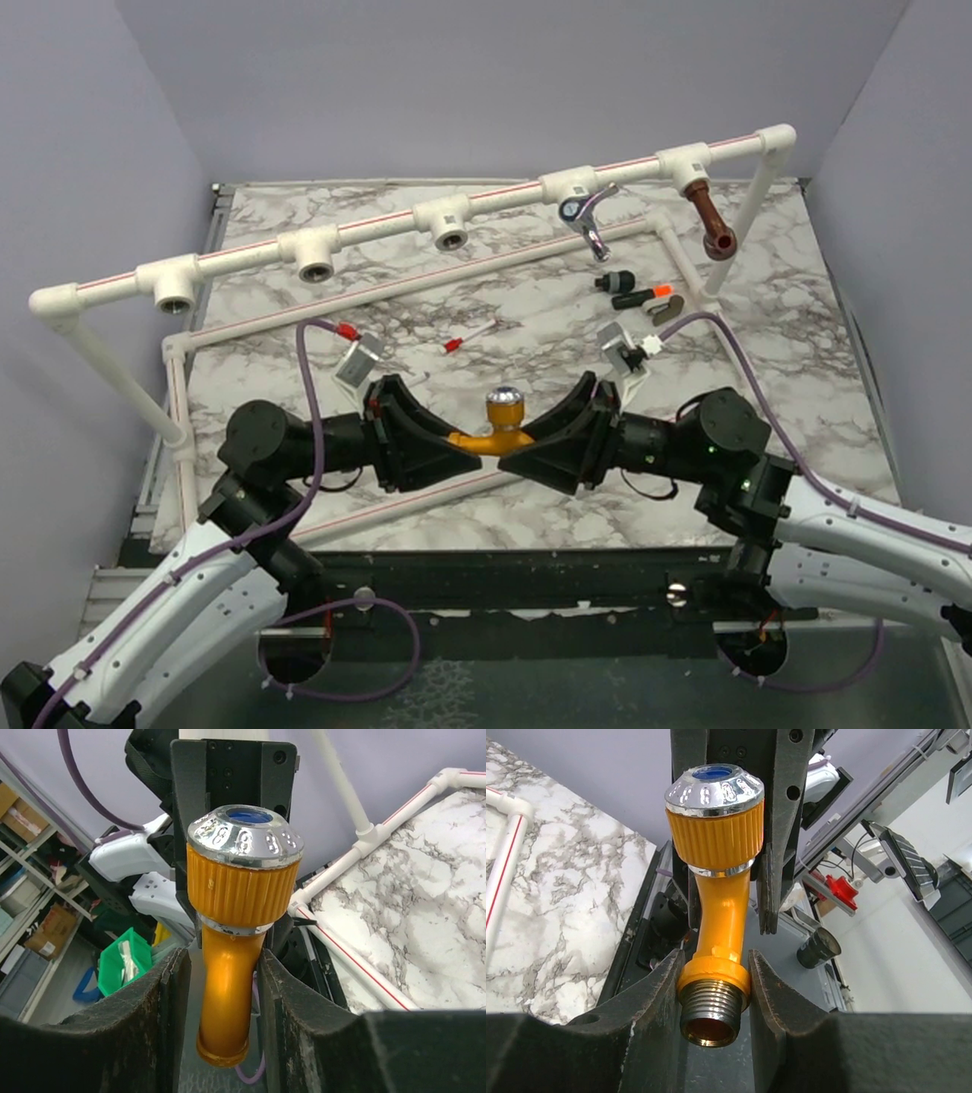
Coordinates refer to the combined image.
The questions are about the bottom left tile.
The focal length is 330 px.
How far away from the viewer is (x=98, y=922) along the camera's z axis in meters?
2.52

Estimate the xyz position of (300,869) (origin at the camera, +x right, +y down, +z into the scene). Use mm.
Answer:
(133, -95, 764)

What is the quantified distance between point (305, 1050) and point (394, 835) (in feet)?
2.18

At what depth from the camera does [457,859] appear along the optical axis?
1.667ft

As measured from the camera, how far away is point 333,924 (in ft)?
1.88

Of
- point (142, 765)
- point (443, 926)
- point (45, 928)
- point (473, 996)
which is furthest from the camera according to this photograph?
point (45, 928)

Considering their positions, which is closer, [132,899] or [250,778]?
[250,778]

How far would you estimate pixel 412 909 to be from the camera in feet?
1.62

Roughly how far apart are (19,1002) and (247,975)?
2308 mm

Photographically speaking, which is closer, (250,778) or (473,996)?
(250,778)

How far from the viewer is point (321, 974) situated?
505mm

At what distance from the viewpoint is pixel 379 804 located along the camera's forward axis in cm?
67.8

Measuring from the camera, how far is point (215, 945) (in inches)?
4.31

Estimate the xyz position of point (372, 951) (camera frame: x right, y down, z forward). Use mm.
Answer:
(190, 60, 487)

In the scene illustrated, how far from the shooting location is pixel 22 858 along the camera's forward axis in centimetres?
222.4

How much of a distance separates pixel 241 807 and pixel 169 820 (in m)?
0.30

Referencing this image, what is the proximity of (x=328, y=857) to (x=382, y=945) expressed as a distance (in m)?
0.31
